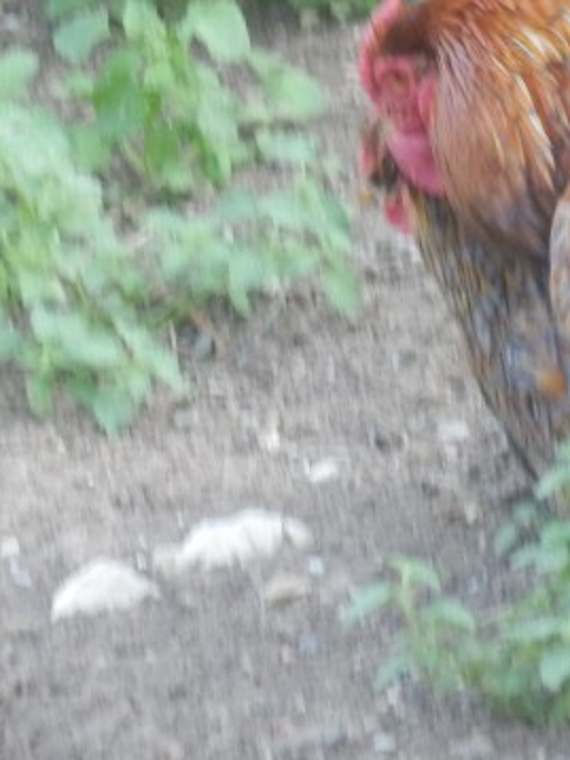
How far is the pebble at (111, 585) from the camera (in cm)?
423.0
